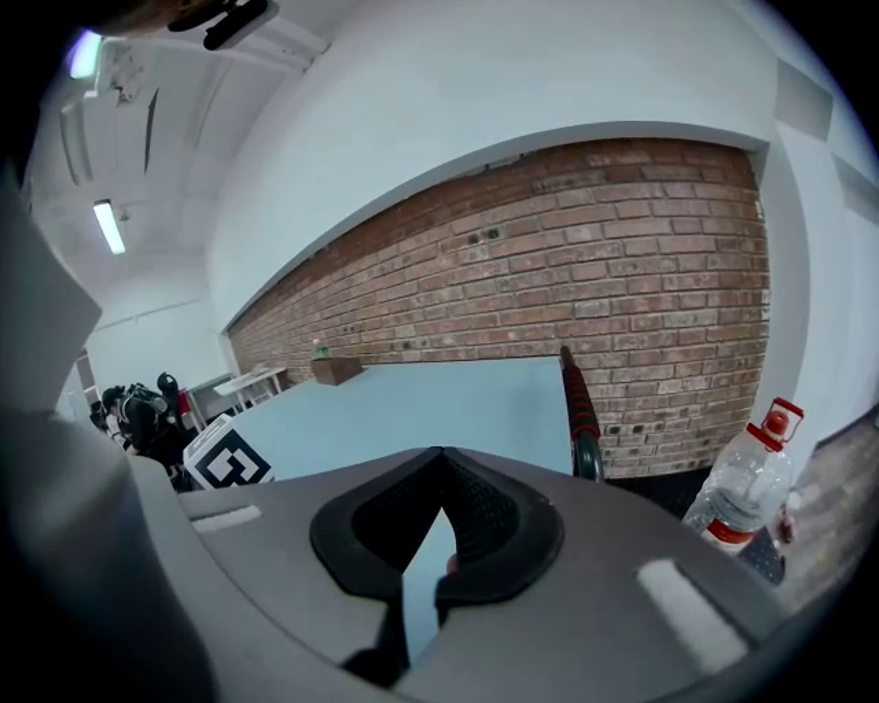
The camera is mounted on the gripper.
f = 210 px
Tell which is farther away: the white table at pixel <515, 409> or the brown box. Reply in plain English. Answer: The more distant is the brown box.
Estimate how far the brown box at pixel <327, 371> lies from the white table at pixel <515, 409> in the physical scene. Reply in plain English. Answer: Straight line: 768mm.
